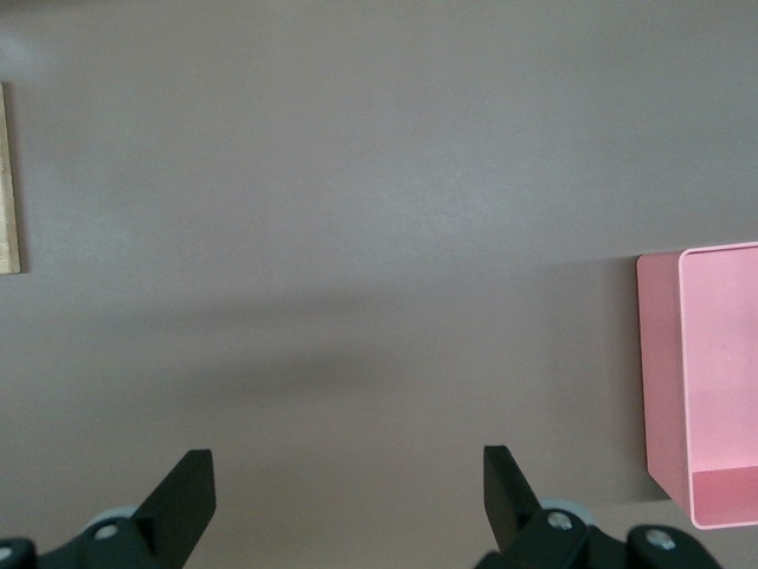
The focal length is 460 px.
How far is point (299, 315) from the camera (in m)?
0.596
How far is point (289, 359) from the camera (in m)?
0.601
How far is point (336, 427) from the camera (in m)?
0.608
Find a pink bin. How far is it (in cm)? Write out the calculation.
Location: (699, 293)
Opposite edges: (697, 248), (697, 526)
Span in pixels = 526 - 248 = 278 px
True span ~ 32.7 cm
Depth = focal length * true span / span in pixels = 460 * 32.7 / 278 = 54.1 cm
